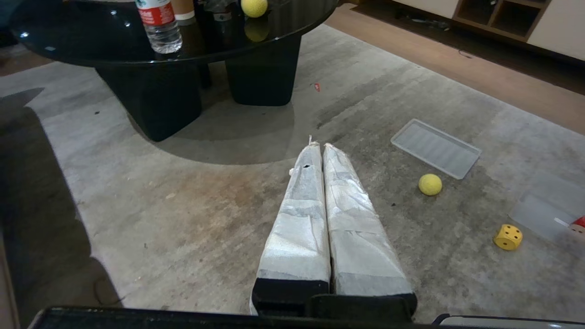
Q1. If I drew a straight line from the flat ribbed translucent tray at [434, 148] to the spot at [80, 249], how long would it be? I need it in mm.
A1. about 1162 mm

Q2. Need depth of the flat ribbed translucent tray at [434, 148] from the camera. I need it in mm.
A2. about 1061 mm

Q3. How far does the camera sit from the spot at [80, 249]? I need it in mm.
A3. about 811 mm

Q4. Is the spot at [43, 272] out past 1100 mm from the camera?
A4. nope

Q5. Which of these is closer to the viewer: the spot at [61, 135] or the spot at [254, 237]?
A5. the spot at [254, 237]

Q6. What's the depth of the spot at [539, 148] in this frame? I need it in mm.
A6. about 1065 mm

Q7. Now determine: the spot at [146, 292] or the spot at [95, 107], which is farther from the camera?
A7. the spot at [95, 107]

